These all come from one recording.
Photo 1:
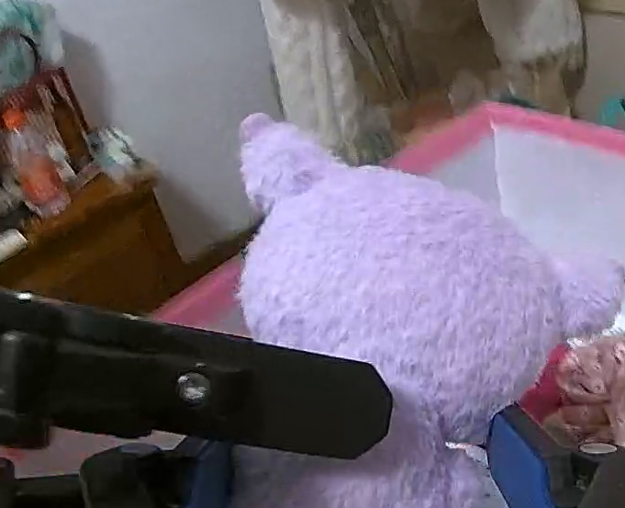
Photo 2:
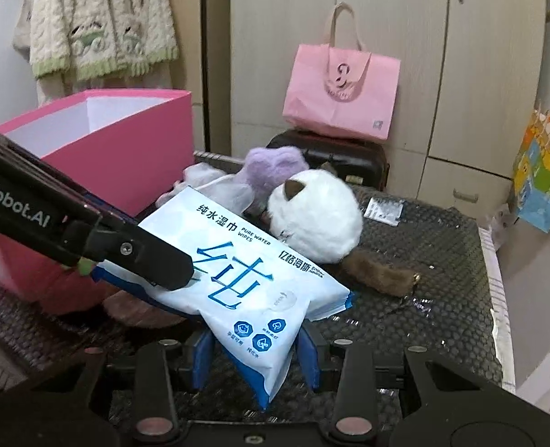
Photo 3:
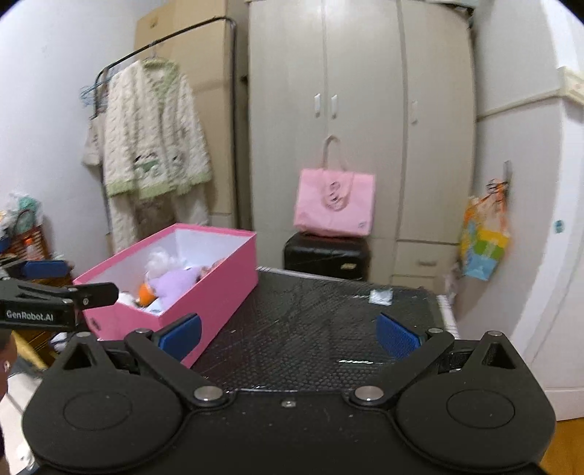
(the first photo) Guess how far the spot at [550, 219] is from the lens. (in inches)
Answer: 13.4 inches.
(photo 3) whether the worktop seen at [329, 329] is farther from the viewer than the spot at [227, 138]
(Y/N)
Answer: N.
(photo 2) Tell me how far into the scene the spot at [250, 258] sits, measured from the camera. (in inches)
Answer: 6.2 inches.
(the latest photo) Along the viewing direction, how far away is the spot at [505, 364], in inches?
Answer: 2.4 inches.
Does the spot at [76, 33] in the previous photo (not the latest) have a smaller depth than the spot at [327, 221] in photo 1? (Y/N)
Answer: N.
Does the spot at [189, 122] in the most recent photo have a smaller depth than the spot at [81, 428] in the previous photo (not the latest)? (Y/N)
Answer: N.
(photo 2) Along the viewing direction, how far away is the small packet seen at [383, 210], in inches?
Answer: 14.8 inches.
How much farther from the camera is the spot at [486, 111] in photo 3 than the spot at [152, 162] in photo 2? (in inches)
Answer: 18.6 inches.
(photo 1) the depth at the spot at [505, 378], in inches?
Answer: 5.3 inches.
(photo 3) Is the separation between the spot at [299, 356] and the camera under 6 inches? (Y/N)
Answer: N.
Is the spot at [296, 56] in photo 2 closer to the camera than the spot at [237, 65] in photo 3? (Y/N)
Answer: Y.
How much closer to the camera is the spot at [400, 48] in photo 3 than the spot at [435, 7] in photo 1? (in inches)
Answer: 17.6 inches.
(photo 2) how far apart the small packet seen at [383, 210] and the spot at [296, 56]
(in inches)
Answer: 29.6 inches.
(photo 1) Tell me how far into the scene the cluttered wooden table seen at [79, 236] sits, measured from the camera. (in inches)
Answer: 41.1 inches.
